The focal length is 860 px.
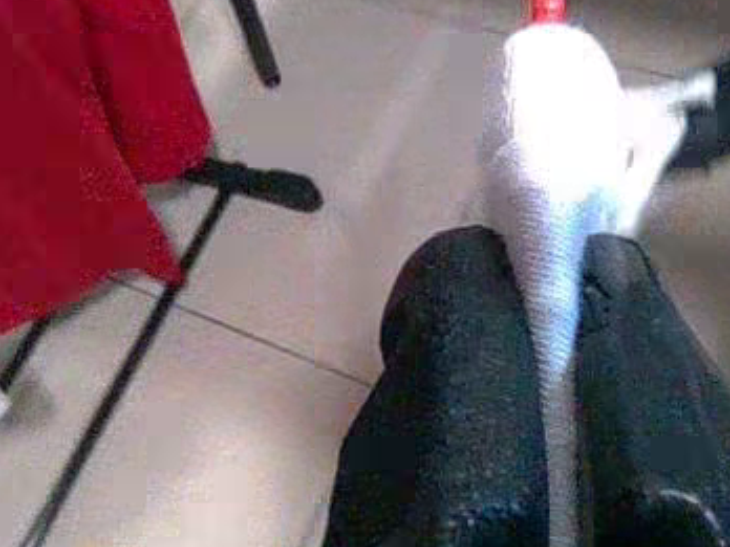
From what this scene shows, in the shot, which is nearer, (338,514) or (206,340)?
(338,514)

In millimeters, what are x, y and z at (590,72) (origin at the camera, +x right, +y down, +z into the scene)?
(24, -21, 86)

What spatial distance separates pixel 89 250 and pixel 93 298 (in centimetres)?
23.0

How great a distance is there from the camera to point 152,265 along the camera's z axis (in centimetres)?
96.0

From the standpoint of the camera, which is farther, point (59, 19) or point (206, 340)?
point (206, 340)

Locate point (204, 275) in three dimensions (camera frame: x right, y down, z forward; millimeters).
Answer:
(-199, 2, 1106)

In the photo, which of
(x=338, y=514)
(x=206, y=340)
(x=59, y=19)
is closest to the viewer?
(x=338, y=514)

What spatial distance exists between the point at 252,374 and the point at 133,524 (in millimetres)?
203

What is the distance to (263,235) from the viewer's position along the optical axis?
1109 millimetres

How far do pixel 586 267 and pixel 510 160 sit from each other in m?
0.013

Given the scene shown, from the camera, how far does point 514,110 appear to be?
8.1 cm

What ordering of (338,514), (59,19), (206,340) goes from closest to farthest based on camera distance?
(338,514), (59,19), (206,340)

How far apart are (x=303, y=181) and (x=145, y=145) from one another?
205mm

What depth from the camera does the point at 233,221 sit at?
3.704 feet

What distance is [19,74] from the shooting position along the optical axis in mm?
692

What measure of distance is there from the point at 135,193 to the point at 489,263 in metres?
0.813

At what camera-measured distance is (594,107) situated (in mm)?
84

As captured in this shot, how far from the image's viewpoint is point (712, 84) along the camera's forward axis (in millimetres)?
319

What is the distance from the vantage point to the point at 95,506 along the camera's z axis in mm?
1007

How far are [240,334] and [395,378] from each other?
3.283 feet

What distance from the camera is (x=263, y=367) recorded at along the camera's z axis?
103.1 cm

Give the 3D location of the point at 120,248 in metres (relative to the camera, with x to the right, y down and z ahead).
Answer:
(-0.252, -0.027, 0.920)
